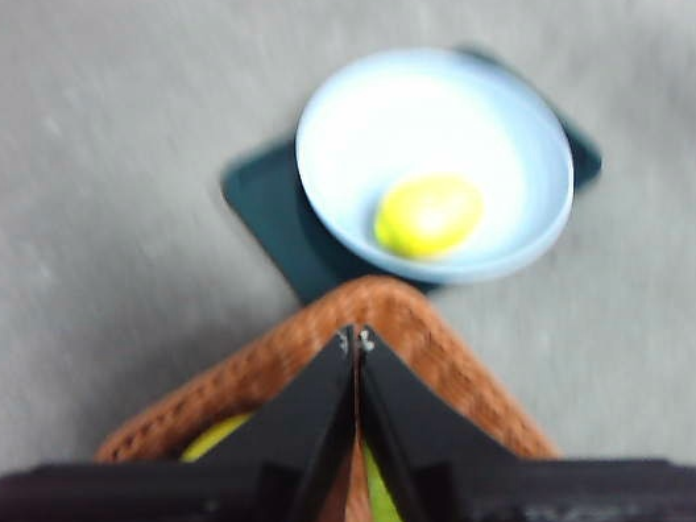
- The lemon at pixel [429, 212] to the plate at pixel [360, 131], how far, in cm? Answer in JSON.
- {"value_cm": 12.8}
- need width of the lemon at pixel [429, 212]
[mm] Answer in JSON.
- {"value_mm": 72}
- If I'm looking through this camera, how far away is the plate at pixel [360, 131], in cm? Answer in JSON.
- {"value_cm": 48.0}
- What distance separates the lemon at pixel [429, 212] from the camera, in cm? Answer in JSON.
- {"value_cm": 38.0}
